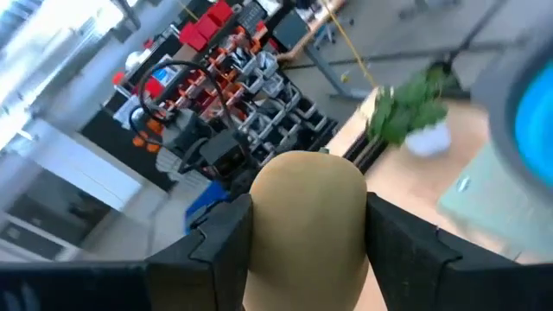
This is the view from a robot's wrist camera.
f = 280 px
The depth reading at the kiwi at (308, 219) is 89 mm.
